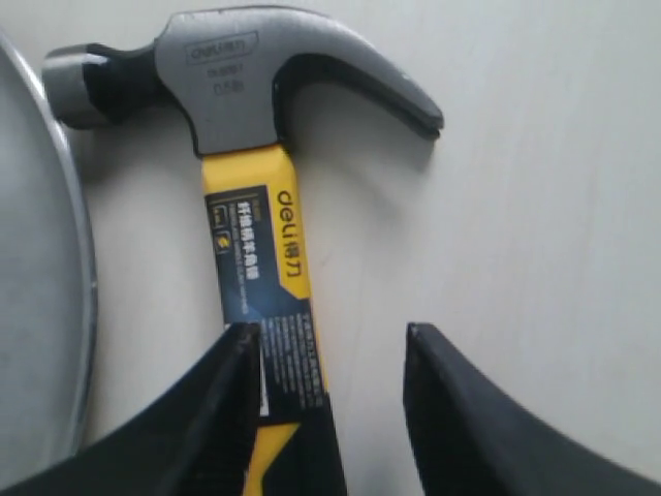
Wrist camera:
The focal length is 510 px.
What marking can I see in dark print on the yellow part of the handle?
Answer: It has the brand name "deli" followed by Chinese characters.
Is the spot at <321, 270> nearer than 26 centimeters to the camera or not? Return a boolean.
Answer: True
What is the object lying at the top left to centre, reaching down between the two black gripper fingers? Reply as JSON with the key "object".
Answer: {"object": "claw hammer"}
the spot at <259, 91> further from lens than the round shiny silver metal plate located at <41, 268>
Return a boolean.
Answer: False
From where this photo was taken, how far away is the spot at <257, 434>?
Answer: 12.3 centimeters
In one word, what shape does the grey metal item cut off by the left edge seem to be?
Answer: Round
